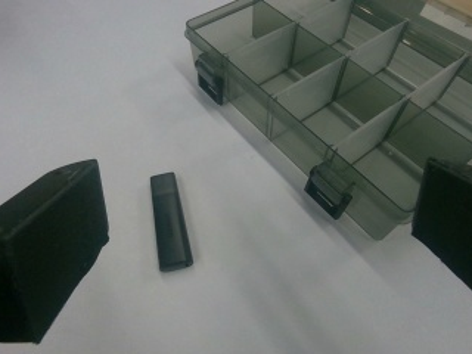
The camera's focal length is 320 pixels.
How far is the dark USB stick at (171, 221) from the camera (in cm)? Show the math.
True span ≈ 1.6 cm
Edge pixels: (155, 223), (183, 220)
Span in pixels = √((183 - 155)² + (223 - 220)²) = 28 px
Depth = focal length · true span / span in pixels = 320 · 1.6 / 28 = 18.3 cm
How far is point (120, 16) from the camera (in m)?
0.311
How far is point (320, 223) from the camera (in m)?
0.190
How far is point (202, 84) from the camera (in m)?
0.243
